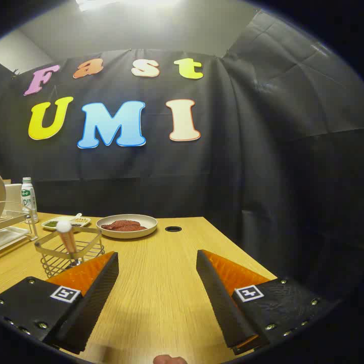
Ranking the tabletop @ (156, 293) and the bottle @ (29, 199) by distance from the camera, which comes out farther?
bottle
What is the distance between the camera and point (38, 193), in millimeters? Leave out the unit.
630
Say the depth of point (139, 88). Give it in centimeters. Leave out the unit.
79
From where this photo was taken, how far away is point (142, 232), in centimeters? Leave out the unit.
41
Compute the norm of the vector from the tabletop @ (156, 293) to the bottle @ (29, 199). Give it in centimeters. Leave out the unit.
57
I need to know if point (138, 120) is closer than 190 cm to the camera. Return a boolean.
True
